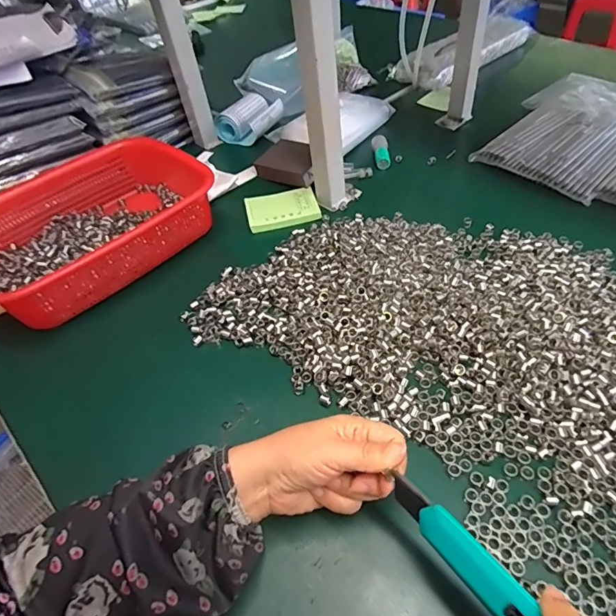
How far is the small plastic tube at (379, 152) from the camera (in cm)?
67.0
